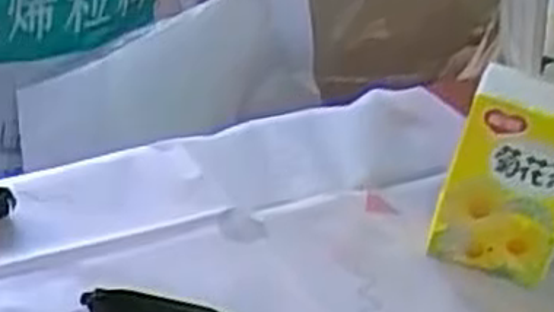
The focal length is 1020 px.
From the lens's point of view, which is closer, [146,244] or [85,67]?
[146,244]

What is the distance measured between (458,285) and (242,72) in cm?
45.5

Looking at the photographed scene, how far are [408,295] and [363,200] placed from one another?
79 millimetres

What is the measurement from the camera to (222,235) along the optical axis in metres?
0.573

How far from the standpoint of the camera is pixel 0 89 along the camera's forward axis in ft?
3.306

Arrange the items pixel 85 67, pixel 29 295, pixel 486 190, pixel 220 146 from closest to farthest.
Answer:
pixel 29 295 → pixel 486 190 → pixel 220 146 → pixel 85 67

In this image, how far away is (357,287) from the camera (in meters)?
0.559

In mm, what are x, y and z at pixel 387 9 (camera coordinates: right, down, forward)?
(114, -154, 1122)

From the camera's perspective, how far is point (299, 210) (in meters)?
0.605

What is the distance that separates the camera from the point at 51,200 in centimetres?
57.2

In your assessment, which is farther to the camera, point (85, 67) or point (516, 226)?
point (85, 67)

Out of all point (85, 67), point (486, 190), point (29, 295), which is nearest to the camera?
point (29, 295)

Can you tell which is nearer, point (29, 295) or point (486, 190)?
point (29, 295)

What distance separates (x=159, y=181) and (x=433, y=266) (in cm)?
16.4

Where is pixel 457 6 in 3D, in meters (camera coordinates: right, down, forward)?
(0.186, -0.156, 1.124)

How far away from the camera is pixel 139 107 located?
1.005 metres

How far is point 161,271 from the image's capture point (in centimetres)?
53.7

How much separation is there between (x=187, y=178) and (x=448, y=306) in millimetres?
165

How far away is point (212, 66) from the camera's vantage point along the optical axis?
0.977 metres

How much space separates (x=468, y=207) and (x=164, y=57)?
1.437 feet

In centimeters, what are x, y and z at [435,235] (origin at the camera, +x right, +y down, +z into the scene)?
(8.8, 4.5, 59.0)

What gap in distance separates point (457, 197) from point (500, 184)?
0.084 feet

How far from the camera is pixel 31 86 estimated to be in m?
0.987
